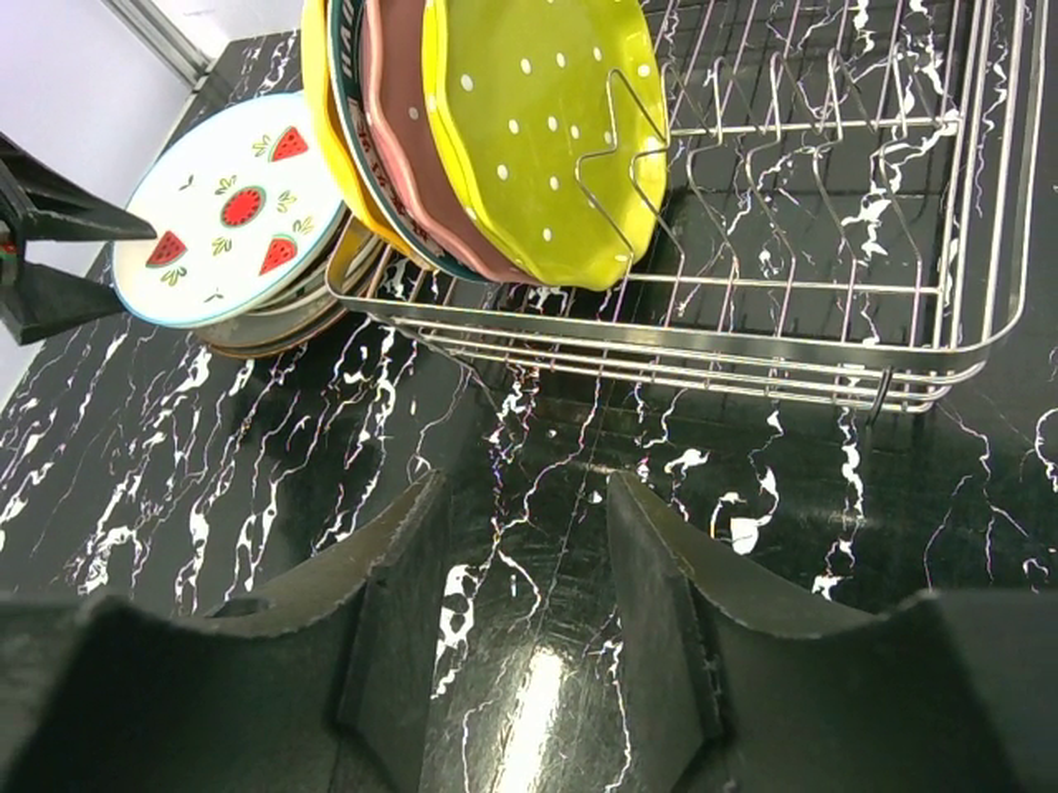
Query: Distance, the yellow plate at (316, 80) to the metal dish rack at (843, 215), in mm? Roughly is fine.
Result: 291
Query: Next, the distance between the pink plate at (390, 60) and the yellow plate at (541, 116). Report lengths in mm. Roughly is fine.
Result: 80
